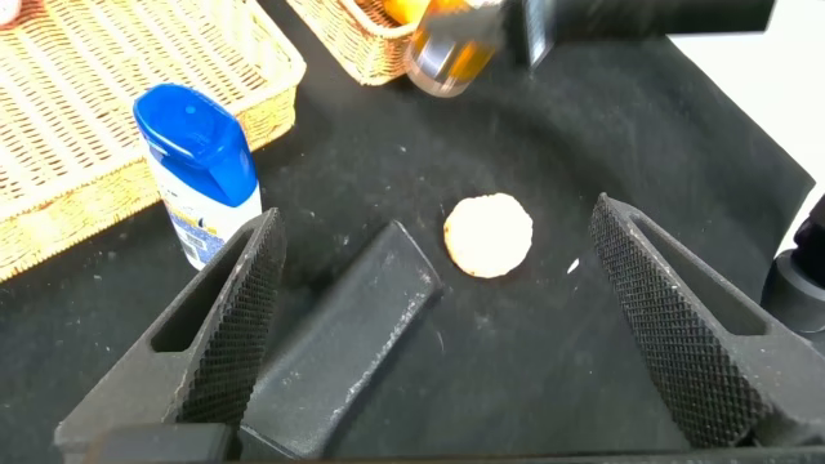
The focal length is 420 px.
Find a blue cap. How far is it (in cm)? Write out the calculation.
Location: (194, 133)
Edge pixels: (172, 173), (223, 110)
Size in the image = sqrt((223 - 172)^2 + (173 - 110)^2) = 81 px
Actual size ≈ 3.6 cm
Depth = focal length * actual size / size in the image = 420 * 3.6 / 81 = 18.7 cm
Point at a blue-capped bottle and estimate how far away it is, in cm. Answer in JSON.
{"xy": [199, 159], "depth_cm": 17.5}
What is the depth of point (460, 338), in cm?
35.2
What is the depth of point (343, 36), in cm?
40.5
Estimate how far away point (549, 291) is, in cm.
40.1
